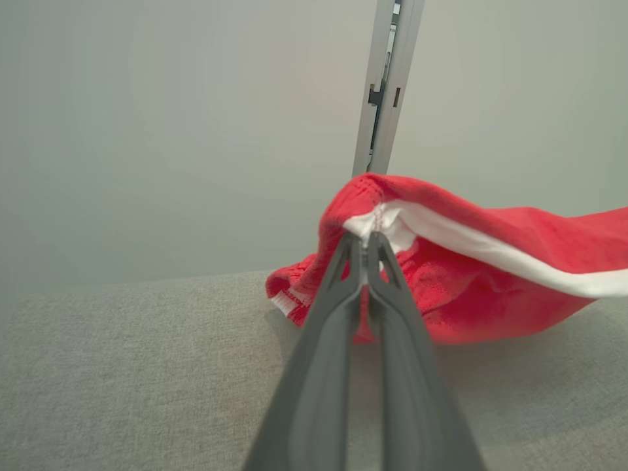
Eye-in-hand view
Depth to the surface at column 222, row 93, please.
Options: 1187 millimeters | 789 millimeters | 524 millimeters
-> 524 millimeters
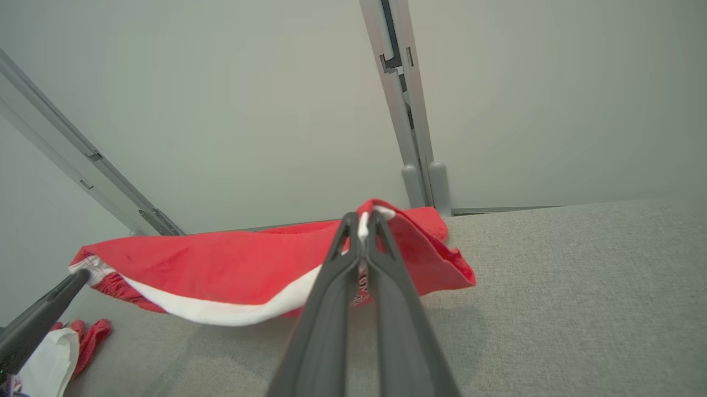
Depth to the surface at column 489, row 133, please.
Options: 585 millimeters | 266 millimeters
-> 585 millimeters
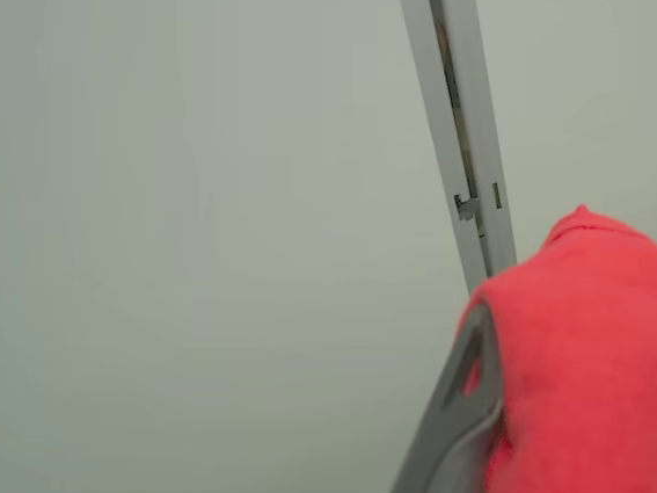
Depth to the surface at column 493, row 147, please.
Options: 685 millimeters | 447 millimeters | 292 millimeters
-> 685 millimeters
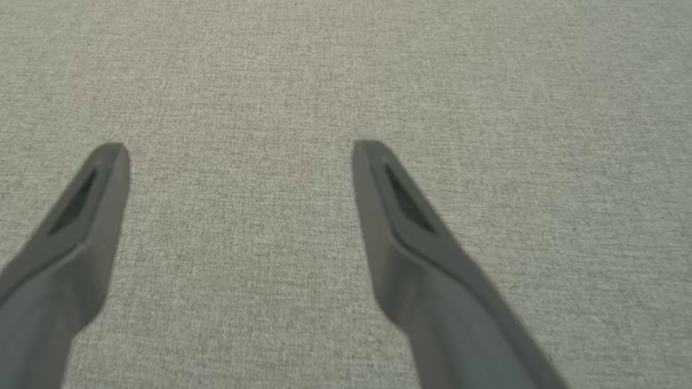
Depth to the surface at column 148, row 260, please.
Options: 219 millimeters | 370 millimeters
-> 219 millimeters
